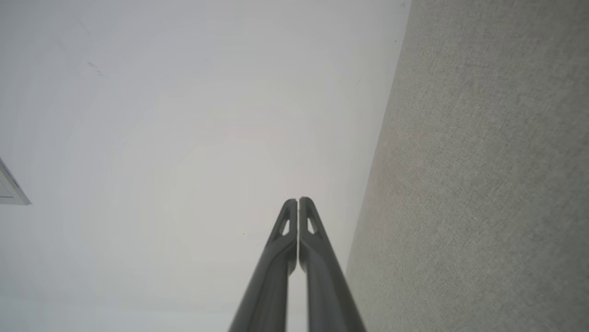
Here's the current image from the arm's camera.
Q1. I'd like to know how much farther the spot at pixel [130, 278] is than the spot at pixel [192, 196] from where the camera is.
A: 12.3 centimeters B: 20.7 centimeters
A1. A

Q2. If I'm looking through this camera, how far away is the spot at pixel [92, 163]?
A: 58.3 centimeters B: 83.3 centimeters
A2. A

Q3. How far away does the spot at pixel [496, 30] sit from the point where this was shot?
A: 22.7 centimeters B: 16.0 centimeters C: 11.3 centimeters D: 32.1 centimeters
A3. B

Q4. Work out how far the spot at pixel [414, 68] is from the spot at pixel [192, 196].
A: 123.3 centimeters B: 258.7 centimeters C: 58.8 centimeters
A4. C

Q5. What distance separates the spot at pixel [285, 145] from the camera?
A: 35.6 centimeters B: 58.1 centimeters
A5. B

